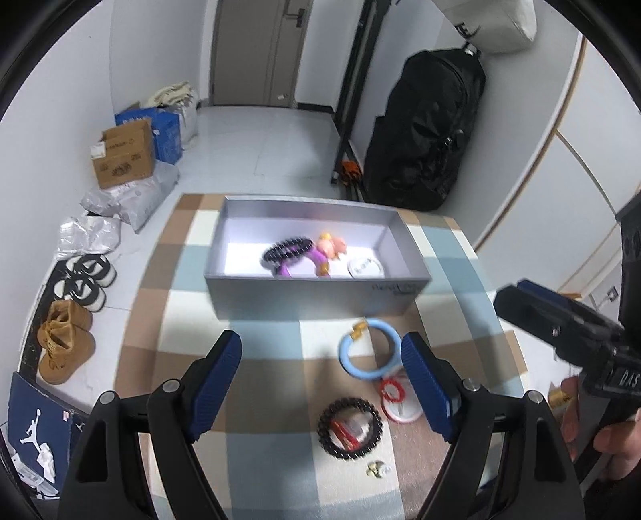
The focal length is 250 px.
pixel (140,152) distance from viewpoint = 26.8 inches
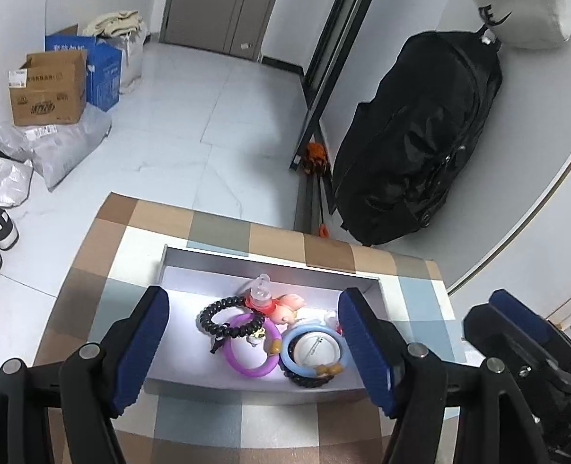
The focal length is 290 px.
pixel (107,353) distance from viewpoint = 2.6 inches
